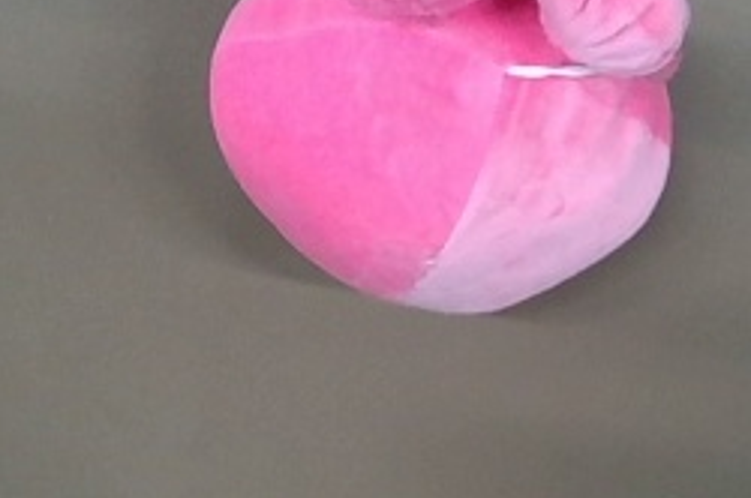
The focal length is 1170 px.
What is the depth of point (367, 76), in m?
0.399
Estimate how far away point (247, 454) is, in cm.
57.0
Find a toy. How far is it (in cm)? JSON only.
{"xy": [443, 109], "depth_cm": 39.3}
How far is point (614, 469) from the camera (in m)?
0.570
